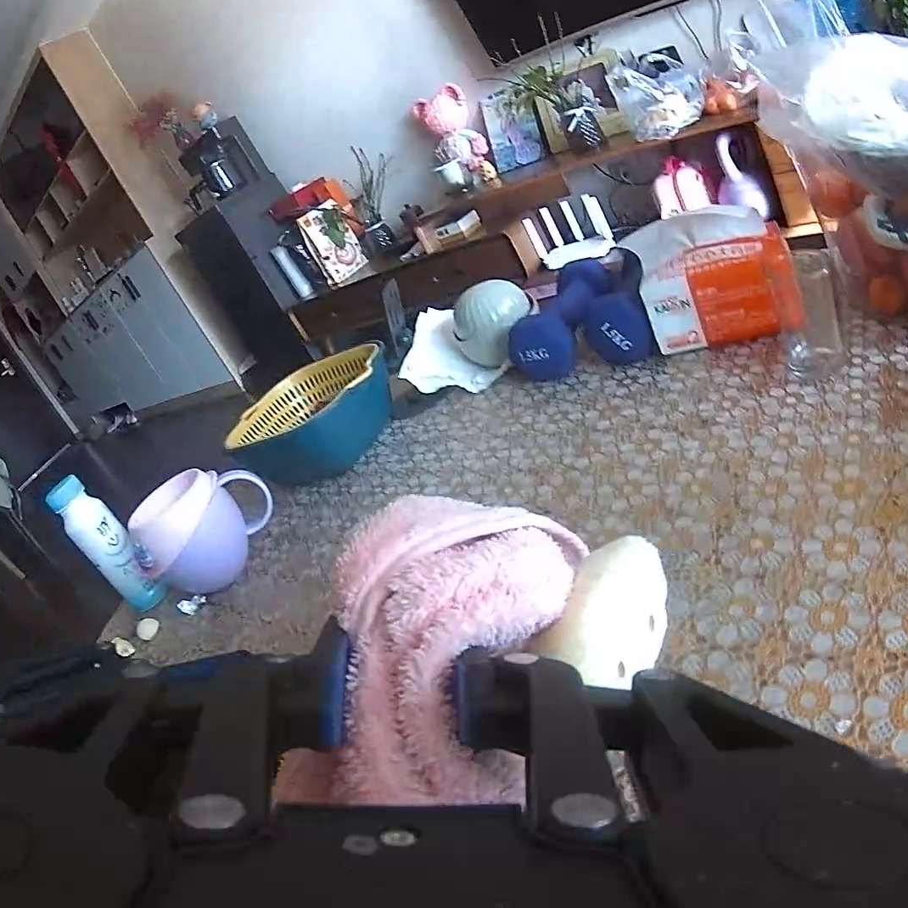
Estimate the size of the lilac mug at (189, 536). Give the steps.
Real size: about 11.1 cm
Opposite edges: (167, 582), (223, 472)
Size in the image = sqrt((223 - 167)^2 + (582 - 472)^2) = 123 px
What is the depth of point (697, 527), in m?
0.337
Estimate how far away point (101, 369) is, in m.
4.115
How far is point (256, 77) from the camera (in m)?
2.231
